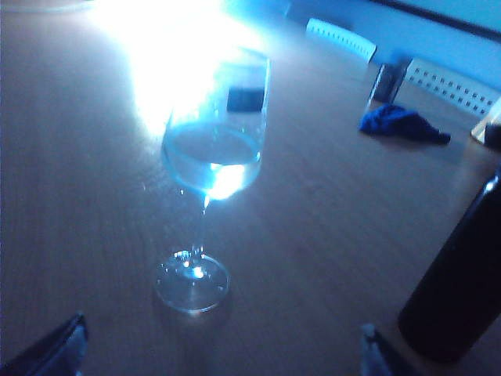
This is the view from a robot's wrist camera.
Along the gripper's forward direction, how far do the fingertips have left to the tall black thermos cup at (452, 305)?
0.154 m
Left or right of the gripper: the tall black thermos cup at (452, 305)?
Right
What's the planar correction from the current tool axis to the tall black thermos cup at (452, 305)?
Right 0.173 m, then down 0.154 m
